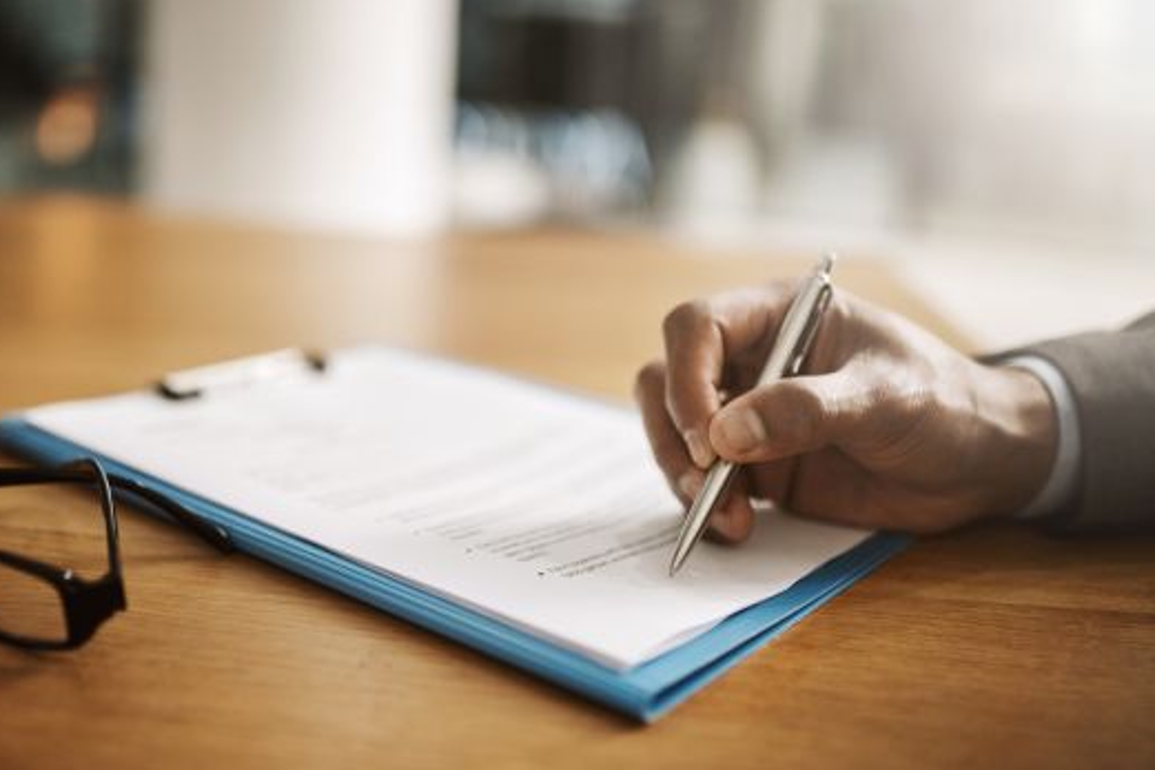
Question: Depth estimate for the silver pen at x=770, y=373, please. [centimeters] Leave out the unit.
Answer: 57.0

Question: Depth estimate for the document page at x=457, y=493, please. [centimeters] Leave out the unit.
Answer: 59.4

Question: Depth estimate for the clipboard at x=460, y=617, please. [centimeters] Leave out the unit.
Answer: 49.8

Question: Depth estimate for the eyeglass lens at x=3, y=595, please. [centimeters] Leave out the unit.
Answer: 50.8

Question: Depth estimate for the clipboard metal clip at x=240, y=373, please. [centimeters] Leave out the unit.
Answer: 70.7

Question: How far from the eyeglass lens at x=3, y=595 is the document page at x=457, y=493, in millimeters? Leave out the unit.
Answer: 155

